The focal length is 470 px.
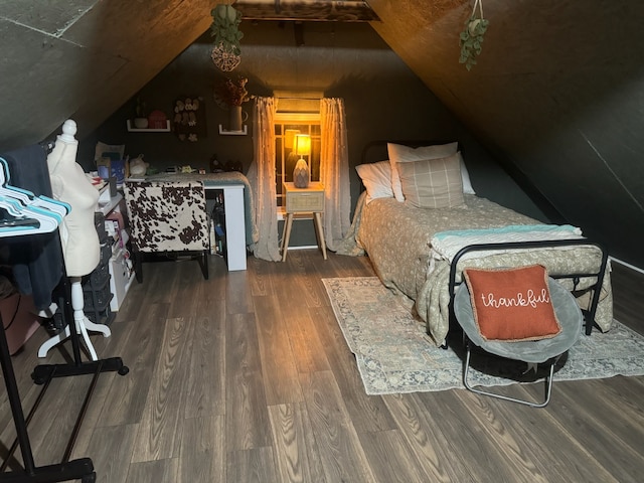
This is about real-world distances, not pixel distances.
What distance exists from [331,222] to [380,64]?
154cm

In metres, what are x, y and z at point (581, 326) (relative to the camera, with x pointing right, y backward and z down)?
(1.31, -2.38, 0.43)

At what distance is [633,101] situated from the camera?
2432 mm

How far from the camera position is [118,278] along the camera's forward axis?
10.7ft

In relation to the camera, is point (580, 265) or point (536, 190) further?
point (536, 190)

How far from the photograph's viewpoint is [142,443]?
2033 mm

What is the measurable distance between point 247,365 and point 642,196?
2809 mm

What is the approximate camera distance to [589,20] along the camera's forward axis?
214 cm

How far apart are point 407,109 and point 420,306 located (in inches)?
93.9

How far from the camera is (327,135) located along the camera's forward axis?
14.1ft

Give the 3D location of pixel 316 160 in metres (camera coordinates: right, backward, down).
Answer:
(-0.05, -4.58, -0.79)

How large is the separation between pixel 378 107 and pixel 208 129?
1.62 m

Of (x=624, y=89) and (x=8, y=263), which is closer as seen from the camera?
(x=8, y=263)

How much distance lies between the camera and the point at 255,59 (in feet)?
13.8

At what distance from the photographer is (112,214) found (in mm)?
3373

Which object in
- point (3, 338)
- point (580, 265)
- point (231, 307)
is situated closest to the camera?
point (3, 338)

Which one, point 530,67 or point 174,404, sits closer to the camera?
point 174,404

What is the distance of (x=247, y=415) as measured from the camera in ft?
7.29

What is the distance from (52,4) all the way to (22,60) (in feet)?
0.96

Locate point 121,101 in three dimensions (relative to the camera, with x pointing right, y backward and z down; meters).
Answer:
(-1.59, -3.74, -1.11)

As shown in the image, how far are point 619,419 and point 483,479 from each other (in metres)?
0.85

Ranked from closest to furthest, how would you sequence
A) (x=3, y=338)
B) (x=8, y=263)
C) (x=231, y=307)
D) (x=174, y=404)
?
(x=3, y=338), (x=8, y=263), (x=174, y=404), (x=231, y=307)

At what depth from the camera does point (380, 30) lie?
4168 millimetres
